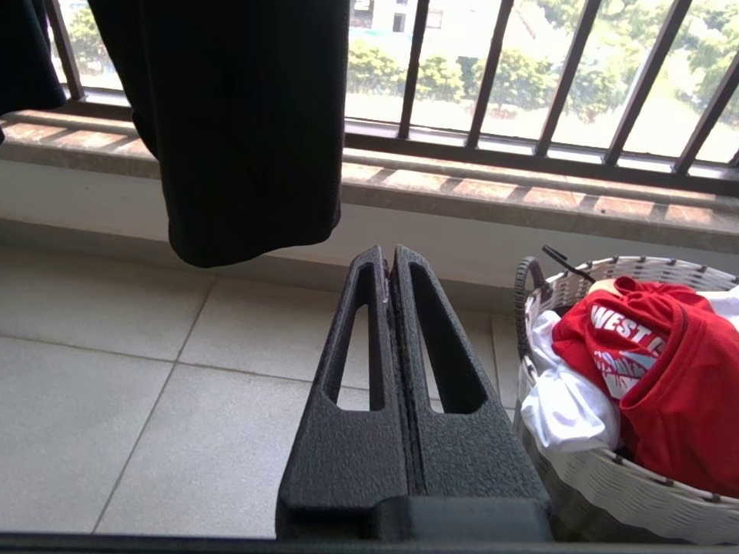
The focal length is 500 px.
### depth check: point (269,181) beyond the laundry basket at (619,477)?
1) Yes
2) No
2)

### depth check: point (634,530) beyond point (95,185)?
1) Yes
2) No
2)

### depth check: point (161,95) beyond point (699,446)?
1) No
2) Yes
1)

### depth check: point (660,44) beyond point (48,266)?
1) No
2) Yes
1)

